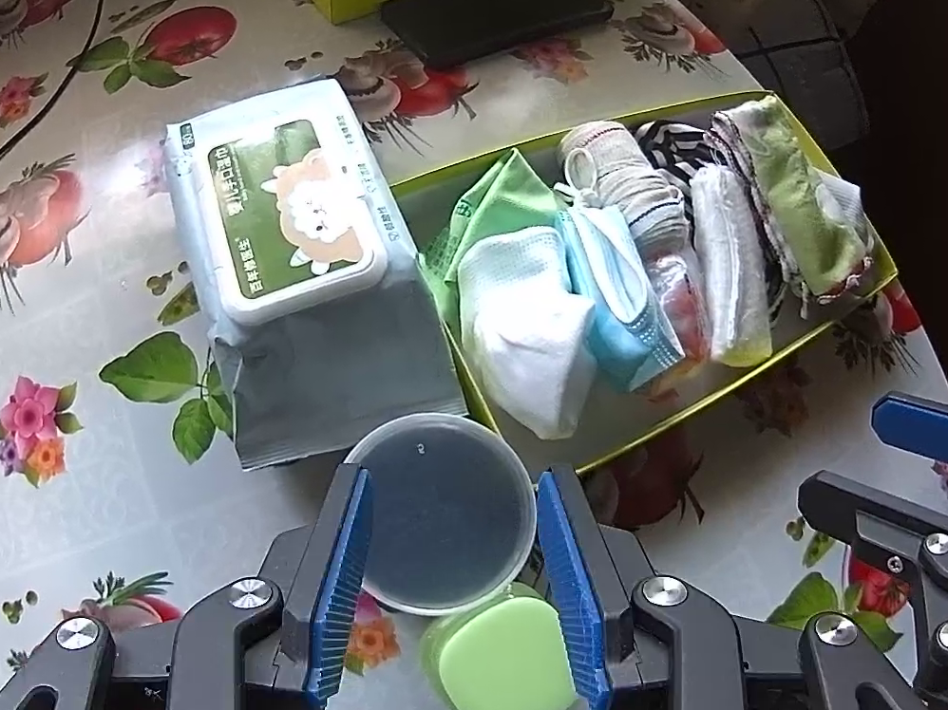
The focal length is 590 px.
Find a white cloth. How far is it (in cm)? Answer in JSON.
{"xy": [524, 324], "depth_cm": 22.5}
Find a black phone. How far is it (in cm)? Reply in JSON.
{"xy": [455, 24], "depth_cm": 35.3}
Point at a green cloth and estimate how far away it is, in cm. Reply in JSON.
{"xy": [824, 247], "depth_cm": 24.8}
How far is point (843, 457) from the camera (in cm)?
27.6
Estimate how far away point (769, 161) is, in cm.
25.3
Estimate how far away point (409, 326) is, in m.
0.227
